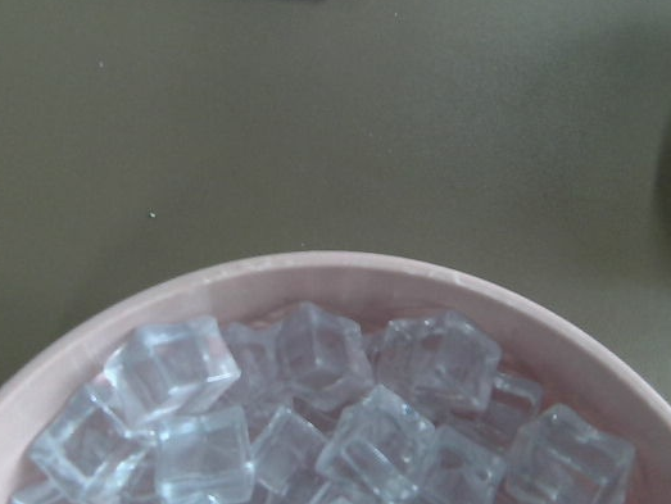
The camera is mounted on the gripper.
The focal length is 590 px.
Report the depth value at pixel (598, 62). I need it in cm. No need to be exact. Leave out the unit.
25
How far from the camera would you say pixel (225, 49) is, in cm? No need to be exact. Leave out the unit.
25
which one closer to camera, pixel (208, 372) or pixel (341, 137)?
pixel (208, 372)
